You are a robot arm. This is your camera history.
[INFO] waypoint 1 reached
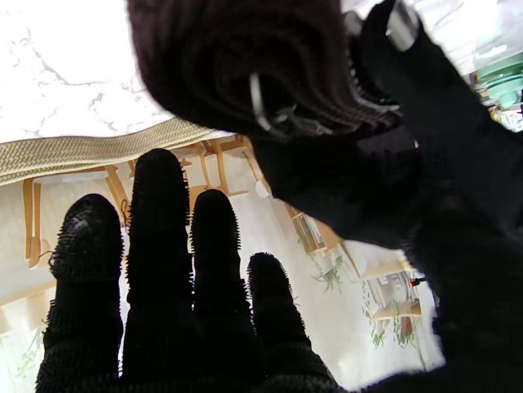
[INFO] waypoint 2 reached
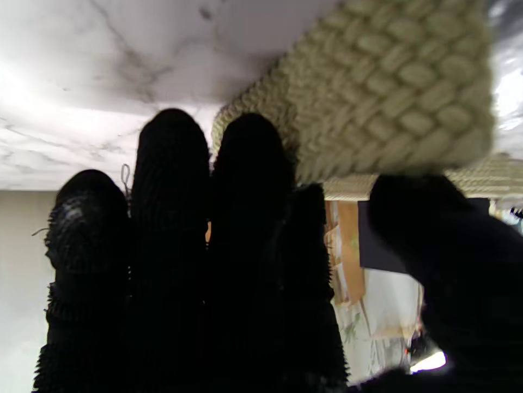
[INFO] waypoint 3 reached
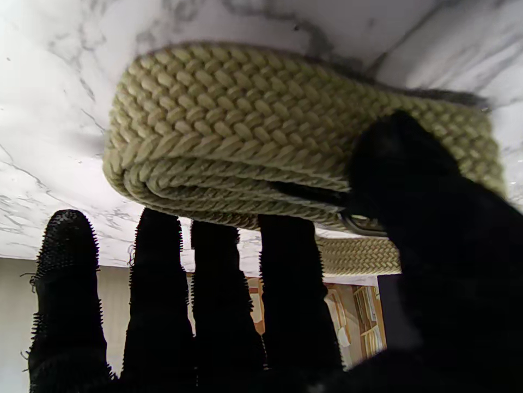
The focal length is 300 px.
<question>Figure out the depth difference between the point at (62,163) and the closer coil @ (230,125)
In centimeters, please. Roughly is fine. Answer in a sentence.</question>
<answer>My estimate is 7 cm.</answer>
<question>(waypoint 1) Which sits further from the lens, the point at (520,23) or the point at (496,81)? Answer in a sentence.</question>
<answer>The point at (496,81) is deeper.</answer>
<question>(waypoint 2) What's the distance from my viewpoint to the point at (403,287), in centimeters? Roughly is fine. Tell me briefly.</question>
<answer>Close to 132 cm.</answer>
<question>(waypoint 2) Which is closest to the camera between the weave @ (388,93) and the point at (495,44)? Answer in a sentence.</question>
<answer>That would be the weave @ (388,93).</answer>
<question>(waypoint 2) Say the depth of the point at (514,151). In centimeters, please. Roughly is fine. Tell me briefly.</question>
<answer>25 cm.</answer>
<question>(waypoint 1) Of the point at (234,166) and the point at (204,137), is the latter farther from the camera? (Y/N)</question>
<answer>N</answer>
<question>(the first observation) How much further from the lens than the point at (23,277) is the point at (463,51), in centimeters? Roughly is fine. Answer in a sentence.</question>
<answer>The point at (463,51) is farther by 11 cm.</answer>
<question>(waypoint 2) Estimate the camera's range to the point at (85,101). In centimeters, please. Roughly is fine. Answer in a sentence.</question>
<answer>The point at (85,101) sits about 9 cm away.</answer>
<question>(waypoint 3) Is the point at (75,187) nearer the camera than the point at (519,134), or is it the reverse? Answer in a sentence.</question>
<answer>The point at (519,134) is closer.</answer>
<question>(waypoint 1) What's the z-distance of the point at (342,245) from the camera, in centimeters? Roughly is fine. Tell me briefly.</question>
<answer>101 cm or so.</answer>
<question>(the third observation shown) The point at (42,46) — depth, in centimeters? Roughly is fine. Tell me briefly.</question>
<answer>Looks like 7 cm.</answer>
